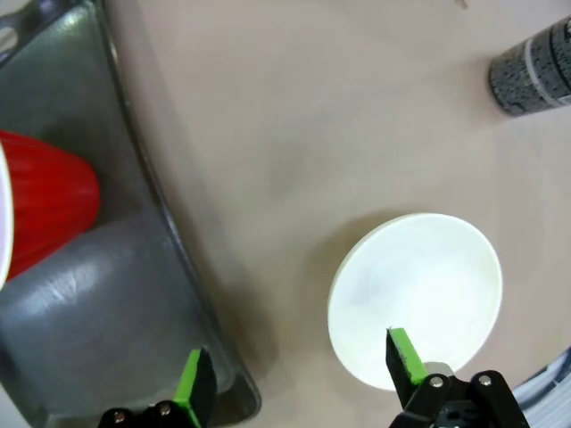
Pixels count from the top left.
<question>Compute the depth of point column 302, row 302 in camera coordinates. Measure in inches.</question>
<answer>8.3 inches.</answer>
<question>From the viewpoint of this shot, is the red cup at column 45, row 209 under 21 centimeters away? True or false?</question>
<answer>True.</answer>
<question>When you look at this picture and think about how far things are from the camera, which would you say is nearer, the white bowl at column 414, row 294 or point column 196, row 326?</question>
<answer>The white bowl at column 414, row 294.</answer>
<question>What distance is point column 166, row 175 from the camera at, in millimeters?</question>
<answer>194 millimeters.</answer>
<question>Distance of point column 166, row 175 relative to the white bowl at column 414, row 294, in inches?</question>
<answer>6.5 inches.</answer>
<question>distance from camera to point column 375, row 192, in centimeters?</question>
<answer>20.7 centimeters.</answer>
